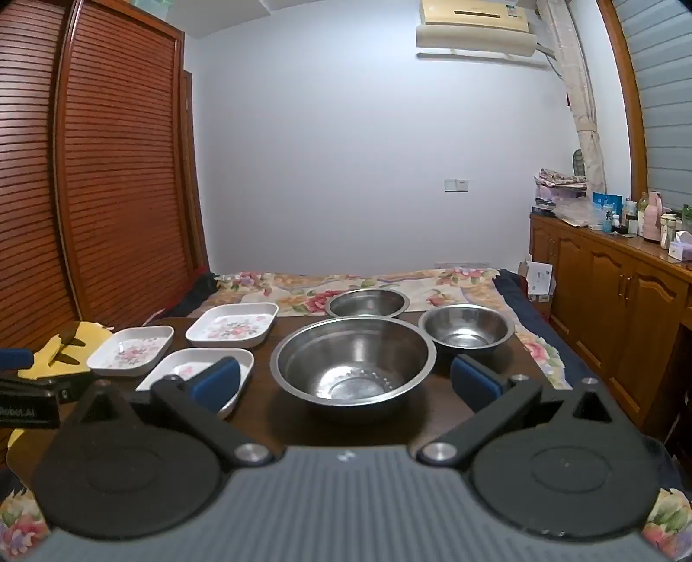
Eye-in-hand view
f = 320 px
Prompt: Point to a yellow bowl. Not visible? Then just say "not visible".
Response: not visible

Prompt: What distance is the small steel bowl at pixel (368, 302) from the camera at? A rough figure will do. Not visible? Then just say "not visible".
Response: Approx. 0.5 metres.

Prompt: How much distance lies between the spot at (557, 184) and the medium steel bowl at pixel (465, 330), point to point? A rough figure will do. Not visible? Then just say "not visible".
Response: Approx. 1.9 metres.

Prompt: Looking at this photo, is the spot at (482, 48) farther from the camera than the large round stainless-steel bowl? Write 1 for yes and 0 for no. Not visible? Then just say "not visible".
Response: 1.

Prompt: What's the depth to the spot at (248, 186)? A rough figure will do.
Response: Approx. 2.3 metres.

